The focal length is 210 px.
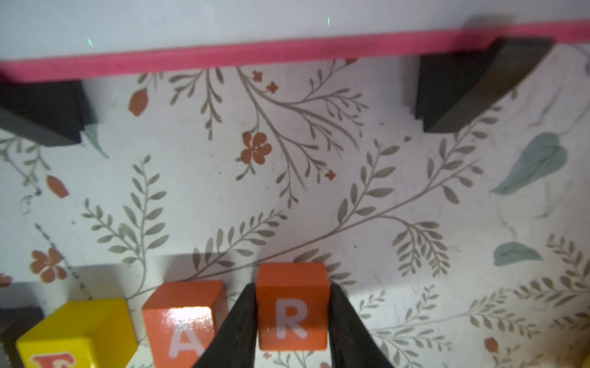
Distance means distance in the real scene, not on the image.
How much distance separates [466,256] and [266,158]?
101 mm

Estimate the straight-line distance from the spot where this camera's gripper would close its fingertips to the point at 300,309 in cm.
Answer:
1.2

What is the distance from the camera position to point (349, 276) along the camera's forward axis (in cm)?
9.7

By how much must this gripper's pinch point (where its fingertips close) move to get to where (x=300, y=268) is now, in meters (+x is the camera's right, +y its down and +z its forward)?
(0.003, -0.015, -0.004)

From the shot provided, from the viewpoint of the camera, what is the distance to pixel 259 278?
86 mm

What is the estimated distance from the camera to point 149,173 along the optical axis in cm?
8.7

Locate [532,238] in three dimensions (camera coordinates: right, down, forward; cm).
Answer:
(11.0, 2.5, 9.5)

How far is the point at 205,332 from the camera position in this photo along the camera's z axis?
0.085 m

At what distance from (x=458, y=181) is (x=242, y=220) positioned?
0.095m

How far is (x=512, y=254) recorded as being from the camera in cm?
9.6

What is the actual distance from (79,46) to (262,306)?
0.096 metres

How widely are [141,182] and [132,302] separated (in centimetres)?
5.7

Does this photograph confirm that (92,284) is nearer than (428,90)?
No

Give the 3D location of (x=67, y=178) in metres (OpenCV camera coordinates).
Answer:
(-0.095, -0.001, 0.087)

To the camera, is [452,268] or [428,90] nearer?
[428,90]

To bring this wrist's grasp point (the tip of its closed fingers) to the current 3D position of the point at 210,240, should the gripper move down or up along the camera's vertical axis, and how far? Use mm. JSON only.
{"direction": "up", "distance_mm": 26}

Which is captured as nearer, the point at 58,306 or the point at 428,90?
the point at 428,90

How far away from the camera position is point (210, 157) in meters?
0.086

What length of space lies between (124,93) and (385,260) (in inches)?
5.04

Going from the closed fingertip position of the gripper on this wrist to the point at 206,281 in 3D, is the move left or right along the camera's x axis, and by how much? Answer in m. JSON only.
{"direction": "left", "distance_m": 0.041}

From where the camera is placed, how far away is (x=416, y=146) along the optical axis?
0.281 ft

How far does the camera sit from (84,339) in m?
0.080

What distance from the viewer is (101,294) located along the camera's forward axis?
0.098m

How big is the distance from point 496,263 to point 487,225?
20 mm

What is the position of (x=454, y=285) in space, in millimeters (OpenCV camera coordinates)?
(78, 47, 99)
